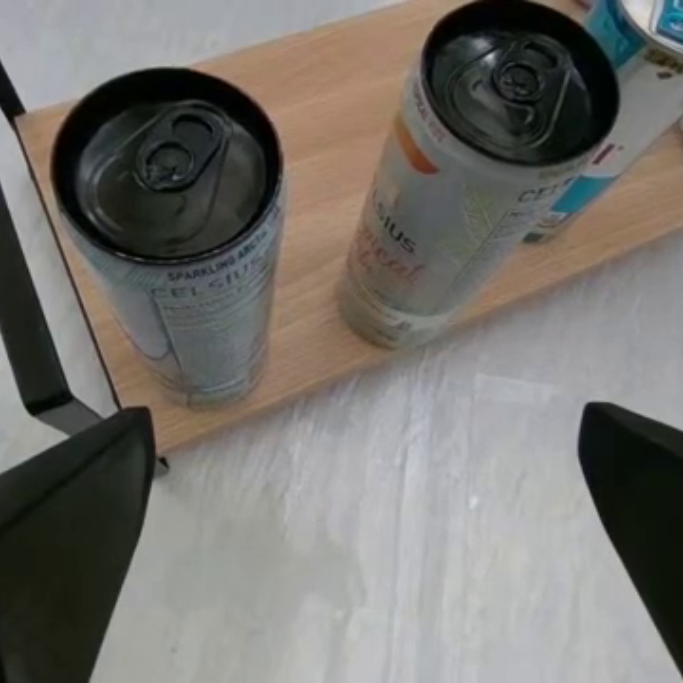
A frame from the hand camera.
hand-frame displacement to the canned beverage at (511,88): right by 43mm / up by 62mm / forward by 81mm
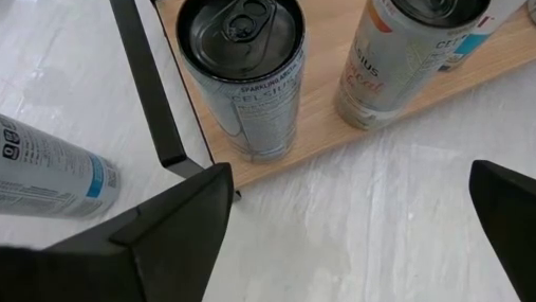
hand-frame displacement to the canned beverage at (241,19): left by 44mm / up by 47mm / forward by 59mm
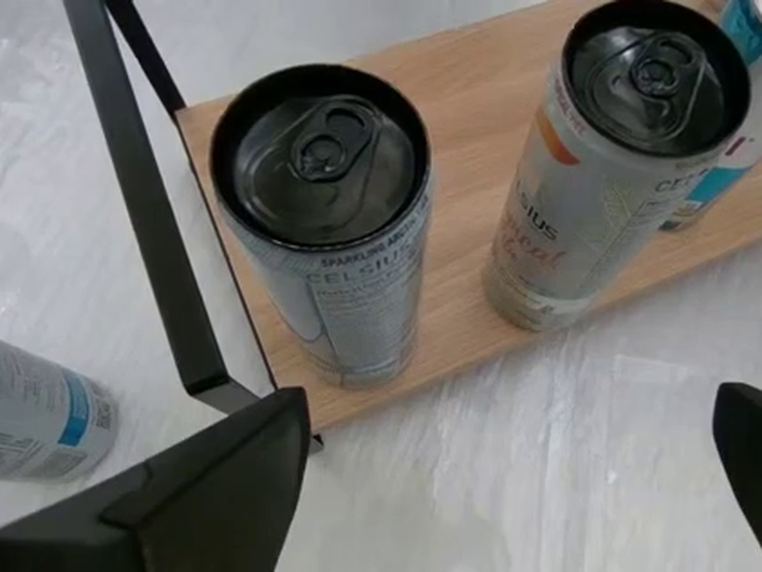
hand-frame displacement to the canned beverage at (320,159): left by 45mm / up by 43mm / forward by 56mm
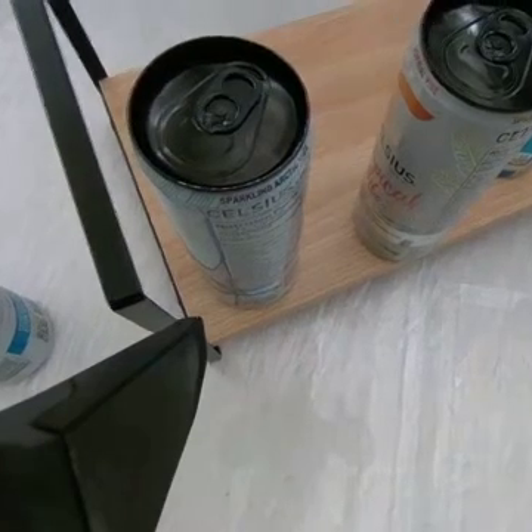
hand-frame displacement to the dark-topped can at (486,73): right by 42mm / up by 60mm / forward by 76mm
